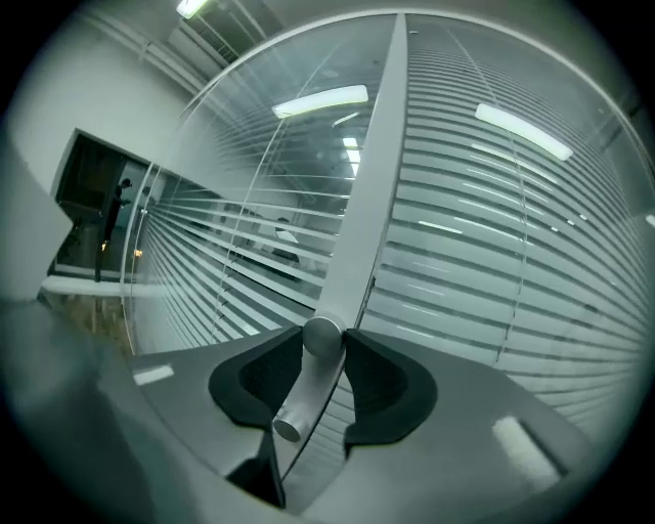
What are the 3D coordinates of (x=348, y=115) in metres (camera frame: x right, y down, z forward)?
(0.029, -0.202, 0.170)

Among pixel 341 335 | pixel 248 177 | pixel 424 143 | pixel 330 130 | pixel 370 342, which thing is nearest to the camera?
pixel 370 342

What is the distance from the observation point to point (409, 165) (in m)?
0.14

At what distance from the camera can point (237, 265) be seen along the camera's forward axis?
0.20 metres

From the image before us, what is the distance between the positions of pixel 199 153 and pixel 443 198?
0.61 meters

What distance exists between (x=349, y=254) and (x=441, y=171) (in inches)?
5.45

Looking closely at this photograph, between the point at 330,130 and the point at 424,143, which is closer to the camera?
the point at 424,143

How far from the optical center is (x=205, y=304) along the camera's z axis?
0.722 feet

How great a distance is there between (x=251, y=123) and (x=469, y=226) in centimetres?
42.6

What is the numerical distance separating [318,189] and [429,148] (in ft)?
0.45

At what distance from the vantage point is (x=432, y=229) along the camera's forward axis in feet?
0.42

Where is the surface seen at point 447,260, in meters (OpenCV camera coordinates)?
(0.110, 0.002, 0.121)

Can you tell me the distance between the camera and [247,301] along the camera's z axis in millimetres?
189

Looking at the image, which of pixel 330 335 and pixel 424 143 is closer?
pixel 330 335

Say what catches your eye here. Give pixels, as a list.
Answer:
- metal knob [291,425]
- window post [367,185]

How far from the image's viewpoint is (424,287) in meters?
0.13

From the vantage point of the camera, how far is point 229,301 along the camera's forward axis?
0.20m

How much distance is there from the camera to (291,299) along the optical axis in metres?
0.17
